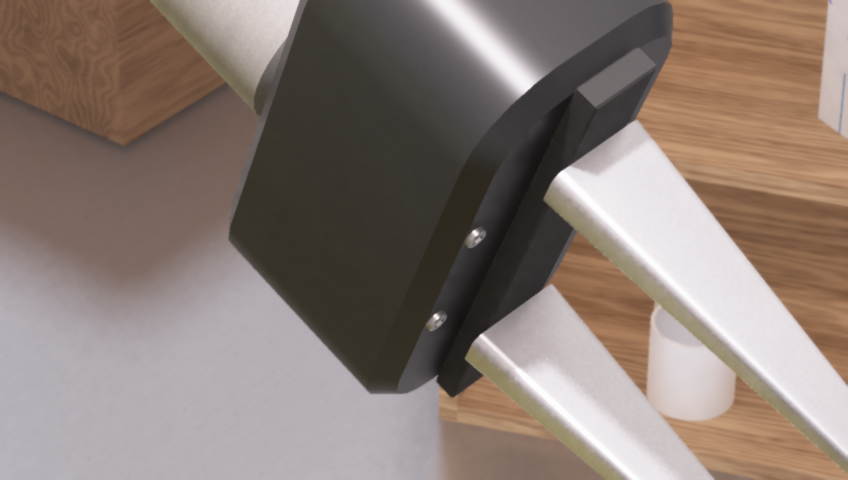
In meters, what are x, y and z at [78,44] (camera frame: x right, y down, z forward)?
(-0.328, -0.186, 2.934)

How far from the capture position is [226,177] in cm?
292.4

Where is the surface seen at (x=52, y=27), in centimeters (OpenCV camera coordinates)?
(-35.5, -20.3, 294.7)

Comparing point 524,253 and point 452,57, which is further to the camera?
point 524,253

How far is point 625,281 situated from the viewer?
270.0cm

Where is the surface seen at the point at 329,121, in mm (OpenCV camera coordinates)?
(-19, -24, 627)

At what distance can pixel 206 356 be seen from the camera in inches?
105.81

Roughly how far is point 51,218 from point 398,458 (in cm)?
48.2

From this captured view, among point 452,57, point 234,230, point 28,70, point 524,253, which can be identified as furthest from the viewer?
point 28,70

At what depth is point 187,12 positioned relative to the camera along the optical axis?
0.655 meters

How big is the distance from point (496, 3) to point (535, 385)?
0.327 feet

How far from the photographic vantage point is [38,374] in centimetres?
266.5

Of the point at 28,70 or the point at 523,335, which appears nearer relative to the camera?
the point at 523,335

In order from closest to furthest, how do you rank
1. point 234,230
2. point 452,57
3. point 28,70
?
point 452,57
point 234,230
point 28,70

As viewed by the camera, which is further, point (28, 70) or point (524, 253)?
point (28, 70)

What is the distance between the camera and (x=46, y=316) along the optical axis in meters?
2.736

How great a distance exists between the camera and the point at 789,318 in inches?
23.96

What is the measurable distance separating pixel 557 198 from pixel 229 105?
7.976ft

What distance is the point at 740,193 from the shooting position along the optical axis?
8.579 feet

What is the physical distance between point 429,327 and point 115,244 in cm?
219.9

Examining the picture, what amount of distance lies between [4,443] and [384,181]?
2000mm

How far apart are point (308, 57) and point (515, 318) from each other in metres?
0.084

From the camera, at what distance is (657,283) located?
1.989 feet
